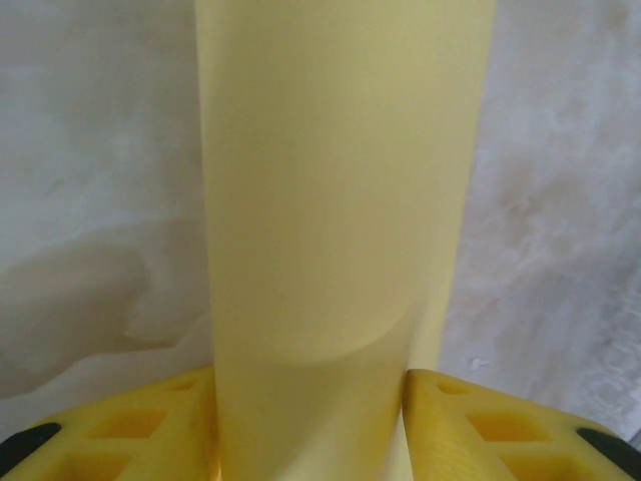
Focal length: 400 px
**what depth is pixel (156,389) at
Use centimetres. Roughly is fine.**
~8 cm

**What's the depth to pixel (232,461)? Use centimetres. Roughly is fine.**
~9 cm

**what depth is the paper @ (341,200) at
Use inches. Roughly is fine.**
~3 in

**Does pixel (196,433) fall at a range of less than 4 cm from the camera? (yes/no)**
no

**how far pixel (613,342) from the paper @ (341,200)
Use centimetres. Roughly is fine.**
~31 cm

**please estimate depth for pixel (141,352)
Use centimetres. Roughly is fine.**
~8 cm

